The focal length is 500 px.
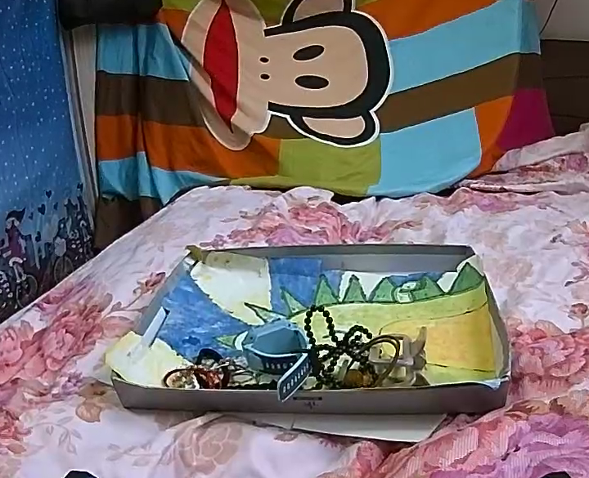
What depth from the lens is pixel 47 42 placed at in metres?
1.315

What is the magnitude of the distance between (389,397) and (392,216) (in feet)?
2.255

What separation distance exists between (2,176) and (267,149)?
2.461 ft

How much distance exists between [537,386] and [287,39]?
1.590 metres

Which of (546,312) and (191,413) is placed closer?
(191,413)

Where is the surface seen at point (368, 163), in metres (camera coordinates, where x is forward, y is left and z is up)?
(1.436, -0.210, 0.223)

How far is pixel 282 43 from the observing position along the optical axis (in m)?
1.696

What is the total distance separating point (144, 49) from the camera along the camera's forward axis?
1.633 metres

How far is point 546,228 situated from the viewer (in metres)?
0.844

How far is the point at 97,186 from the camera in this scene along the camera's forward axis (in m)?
1.596

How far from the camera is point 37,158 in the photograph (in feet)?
4.121

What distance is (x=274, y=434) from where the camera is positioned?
0.380 meters

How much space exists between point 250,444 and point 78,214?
1302 millimetres

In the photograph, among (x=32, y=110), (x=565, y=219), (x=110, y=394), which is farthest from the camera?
(x=32, y=110)

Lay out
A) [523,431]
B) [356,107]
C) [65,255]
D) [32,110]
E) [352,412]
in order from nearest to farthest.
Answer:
1. [523,431]
2. [352,412]
3. [32,110]
4. [65,255]
5. [356,107]

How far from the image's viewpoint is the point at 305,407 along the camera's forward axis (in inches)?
15.43

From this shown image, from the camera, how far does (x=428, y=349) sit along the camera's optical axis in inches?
17.87

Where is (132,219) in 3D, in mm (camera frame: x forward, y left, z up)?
(1583, 526, 76)

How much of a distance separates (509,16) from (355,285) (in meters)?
1.312

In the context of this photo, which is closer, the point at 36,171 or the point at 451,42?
the point at 36,171

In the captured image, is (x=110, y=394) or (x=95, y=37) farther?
(x=95, y=37)

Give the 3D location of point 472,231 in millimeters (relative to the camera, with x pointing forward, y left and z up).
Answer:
(842, -309, 20)

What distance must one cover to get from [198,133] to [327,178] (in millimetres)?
446
